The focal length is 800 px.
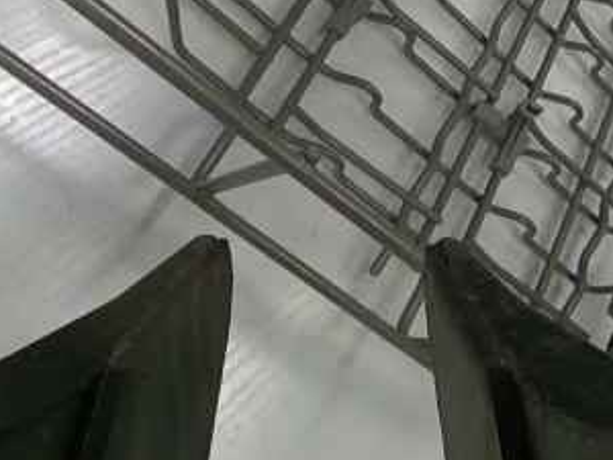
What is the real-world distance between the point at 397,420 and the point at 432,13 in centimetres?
15.0

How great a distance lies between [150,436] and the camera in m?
0.100

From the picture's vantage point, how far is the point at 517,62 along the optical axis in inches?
12.49

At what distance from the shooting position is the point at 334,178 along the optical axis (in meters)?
0.271

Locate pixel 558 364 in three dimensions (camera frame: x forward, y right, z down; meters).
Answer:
(0.087, 0.027, 0.015)

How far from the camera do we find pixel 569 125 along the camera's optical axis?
33.0cm

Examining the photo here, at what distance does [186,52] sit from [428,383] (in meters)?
0.142

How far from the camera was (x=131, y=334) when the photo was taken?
0.331 feet

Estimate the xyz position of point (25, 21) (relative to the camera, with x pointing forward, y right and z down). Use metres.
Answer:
(0.226, -0.079, -0.059)

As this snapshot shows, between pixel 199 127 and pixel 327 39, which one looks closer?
pixel 199 127

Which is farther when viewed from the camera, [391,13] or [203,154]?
[391,13]

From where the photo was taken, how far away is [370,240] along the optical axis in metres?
0.279

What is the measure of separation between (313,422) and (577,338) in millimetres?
176

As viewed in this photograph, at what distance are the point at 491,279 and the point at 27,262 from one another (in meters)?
0.146

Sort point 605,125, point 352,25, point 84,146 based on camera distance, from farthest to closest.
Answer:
point 605,125 > point 352,25 > point 84,146

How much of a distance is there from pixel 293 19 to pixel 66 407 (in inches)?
8.18

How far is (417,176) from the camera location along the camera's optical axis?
289 millimetres

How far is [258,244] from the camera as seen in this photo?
24.3 cm

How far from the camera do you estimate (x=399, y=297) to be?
0.929 ft

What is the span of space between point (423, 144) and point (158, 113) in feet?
0.329

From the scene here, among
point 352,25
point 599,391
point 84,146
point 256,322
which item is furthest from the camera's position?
point 352,25

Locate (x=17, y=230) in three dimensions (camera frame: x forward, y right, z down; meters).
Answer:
(0.223, -0.078, 0.000)

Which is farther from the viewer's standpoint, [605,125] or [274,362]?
[605,125]
